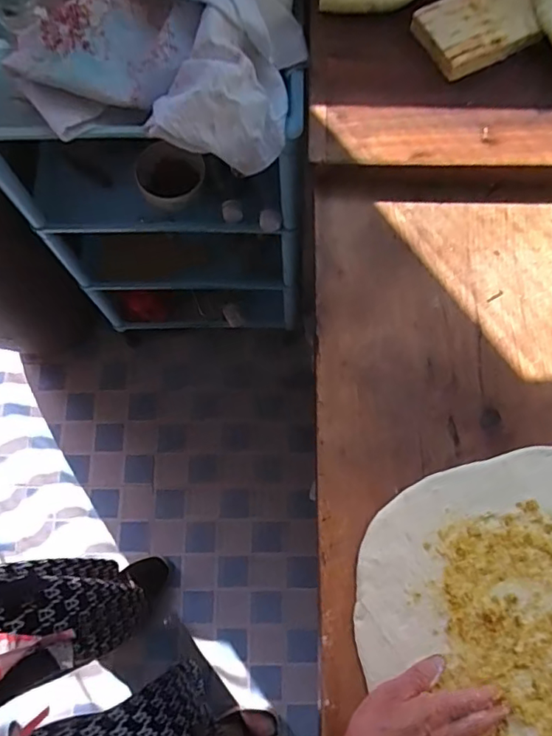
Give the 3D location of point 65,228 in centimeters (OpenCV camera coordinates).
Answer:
(-32.4, -21.1, 85.0)

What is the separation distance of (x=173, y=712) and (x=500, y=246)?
0.77 metres

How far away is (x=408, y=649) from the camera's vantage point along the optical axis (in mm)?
464

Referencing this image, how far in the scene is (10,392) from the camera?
126.1 centimetres

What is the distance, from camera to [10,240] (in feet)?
2.71

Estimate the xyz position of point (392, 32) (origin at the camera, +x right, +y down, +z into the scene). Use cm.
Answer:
(13.7, -38.9, 66.5)

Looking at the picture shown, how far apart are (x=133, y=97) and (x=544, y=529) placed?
64.7 centimetres

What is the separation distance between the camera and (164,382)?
4.123ft

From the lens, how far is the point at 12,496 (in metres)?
1.19

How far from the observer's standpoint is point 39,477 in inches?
47.52

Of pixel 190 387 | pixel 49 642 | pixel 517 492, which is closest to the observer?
pixel 49 642

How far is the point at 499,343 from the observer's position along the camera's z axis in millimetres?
567

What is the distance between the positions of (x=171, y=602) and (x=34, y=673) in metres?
0.61

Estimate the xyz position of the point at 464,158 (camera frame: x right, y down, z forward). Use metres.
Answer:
(0.207, -0.227, 0.611)

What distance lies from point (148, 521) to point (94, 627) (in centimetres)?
43.0

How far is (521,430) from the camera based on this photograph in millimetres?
535

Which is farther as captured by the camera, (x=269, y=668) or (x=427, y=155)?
(x=269, y=668)

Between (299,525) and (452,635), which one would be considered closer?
(452,635)

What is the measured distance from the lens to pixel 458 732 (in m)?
0.41

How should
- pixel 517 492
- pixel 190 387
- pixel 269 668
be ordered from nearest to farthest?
1. pixel 517 492
2. pixel 269 668
3. pixel 190 387

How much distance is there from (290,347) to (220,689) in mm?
769

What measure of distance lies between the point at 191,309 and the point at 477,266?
692 mm
